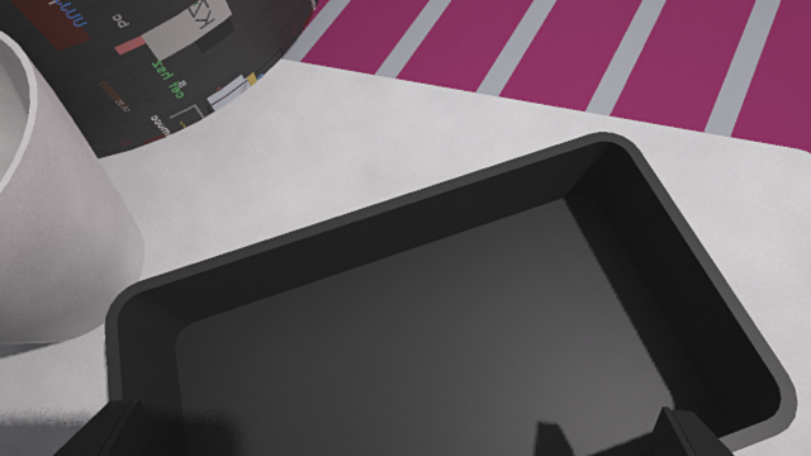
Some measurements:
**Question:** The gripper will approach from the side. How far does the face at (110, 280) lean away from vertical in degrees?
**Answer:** 14

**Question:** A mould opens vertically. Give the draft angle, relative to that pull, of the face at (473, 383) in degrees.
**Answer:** 90

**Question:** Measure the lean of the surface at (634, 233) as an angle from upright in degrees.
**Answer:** 0

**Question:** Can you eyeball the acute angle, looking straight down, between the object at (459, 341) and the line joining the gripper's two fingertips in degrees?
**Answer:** 19

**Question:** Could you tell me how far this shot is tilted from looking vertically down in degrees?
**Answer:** 26

